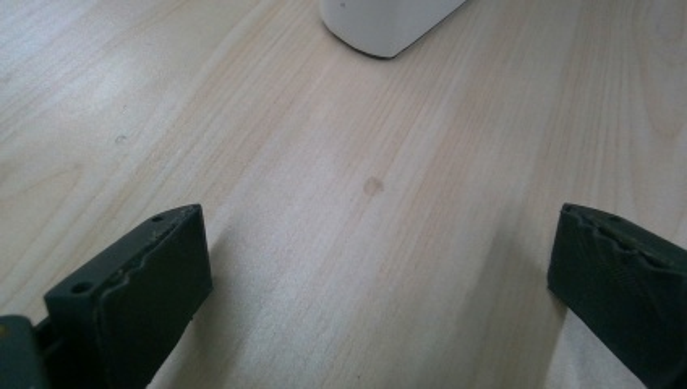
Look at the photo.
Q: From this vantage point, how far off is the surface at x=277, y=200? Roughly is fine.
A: The surface at x=277, y=200 sits about 11 cm away.
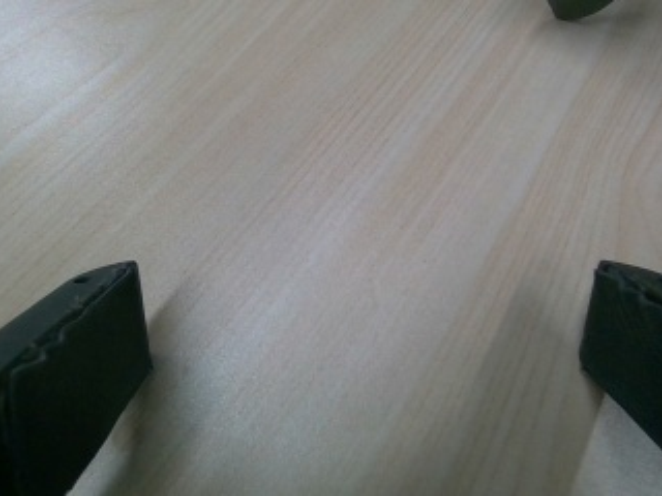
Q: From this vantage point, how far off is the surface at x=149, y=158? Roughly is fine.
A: The surface at x=149, y=158 sits about 12 cm away.
